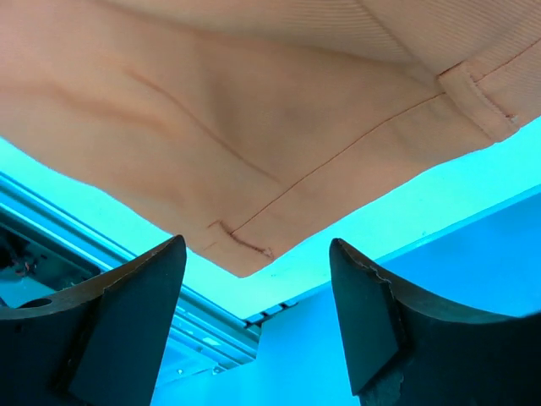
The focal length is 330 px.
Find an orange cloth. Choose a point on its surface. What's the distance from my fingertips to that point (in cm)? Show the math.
Where the fingertips would meet: at (256, 245), depth ≈ 14.9 cm
Orange cloth: at (243, 122), depth ≈ 18.2 cm
Forward = object depth - fingertip depth = 18.2 - 14.9 = 3.3 cm
Right of the fingertips ≈ -0.9 cm
Down from the fingertips ≈ -6.4 cm
Total distance = √(forward² + right² + down²) = √(3.3² + (-0.9)² + (-6.4)²) = 7.3 cm
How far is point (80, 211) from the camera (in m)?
0.262
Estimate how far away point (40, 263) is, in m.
0.316
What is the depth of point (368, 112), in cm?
16.9
